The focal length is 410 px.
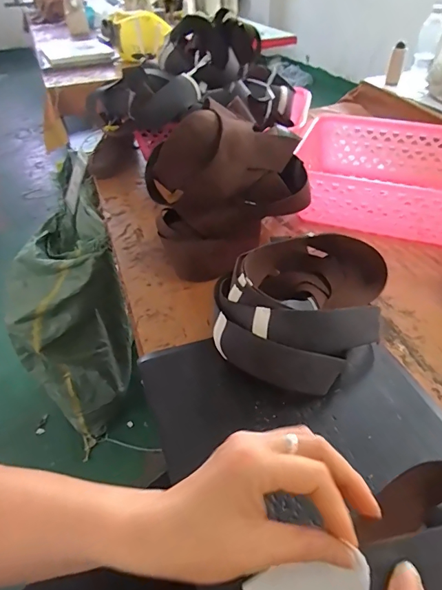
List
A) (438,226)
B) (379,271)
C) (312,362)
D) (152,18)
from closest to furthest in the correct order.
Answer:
1. (312,362)
2. (379,271)
3. (438,226)
4. (152,18)

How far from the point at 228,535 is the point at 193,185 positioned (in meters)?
0.490

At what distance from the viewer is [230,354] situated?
0.498m

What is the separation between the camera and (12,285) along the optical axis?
40.04 inches

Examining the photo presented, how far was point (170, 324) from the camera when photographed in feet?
1.987

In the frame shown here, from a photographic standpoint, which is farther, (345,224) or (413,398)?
(345,224)

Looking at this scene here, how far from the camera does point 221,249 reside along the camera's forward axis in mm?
660

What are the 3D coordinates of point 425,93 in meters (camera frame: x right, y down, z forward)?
(0.624, -0.616, 1.240)

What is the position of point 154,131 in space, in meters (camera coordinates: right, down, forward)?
(-0.155, -0.381, 0.945)

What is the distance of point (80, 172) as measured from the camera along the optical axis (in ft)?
3.453

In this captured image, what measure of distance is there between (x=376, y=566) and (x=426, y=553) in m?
0.030

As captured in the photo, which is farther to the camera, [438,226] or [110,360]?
[110,360]

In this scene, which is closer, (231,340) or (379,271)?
(231,340)

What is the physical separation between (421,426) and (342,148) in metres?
0.681

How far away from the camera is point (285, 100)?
3.259 feet

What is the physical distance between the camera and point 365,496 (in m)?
0.254

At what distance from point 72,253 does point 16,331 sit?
23.7 centimetres

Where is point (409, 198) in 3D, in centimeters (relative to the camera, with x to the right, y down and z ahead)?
(32.0, -16.5, 69.1)

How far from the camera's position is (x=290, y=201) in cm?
64.9

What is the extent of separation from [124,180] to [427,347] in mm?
718

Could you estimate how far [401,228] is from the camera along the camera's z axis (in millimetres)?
736

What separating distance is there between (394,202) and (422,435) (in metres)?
0.415

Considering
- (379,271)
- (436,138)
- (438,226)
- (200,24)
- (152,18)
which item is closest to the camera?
(379,271)
